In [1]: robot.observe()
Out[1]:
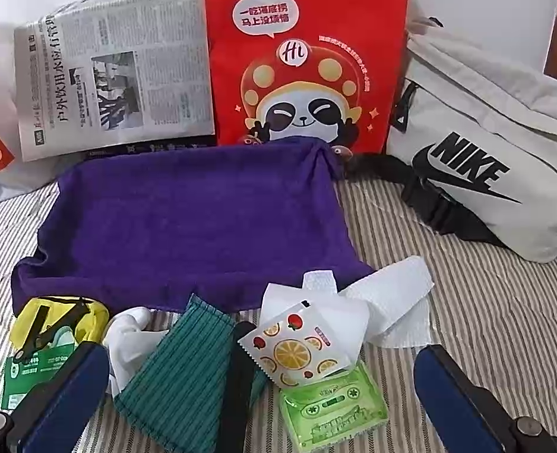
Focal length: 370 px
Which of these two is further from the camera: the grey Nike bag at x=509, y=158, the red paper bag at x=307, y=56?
The farther one is the red paper bag.
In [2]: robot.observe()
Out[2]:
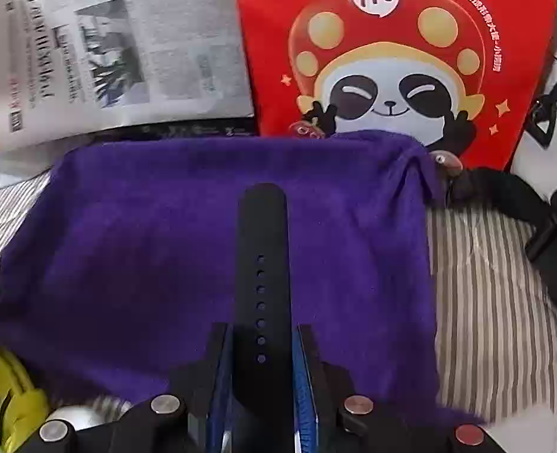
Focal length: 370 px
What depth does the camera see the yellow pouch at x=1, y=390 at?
19.1 cm or so.
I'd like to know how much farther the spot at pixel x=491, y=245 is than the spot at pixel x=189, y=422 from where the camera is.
By about 18.7 cm.
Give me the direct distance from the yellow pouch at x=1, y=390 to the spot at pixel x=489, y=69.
Estimated: 42.3 cm.
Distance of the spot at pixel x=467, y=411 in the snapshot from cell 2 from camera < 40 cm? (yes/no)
Yes
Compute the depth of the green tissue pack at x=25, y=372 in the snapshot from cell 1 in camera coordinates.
The camera is 25.0 cm from the green tissue pack at x=25, y=372 in the snapshot from cell 1.
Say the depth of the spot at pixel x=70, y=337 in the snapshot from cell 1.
Roughly 25.8 cm from the viewpoint.
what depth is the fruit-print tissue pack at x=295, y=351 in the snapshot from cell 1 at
26.4 cm, roughly.
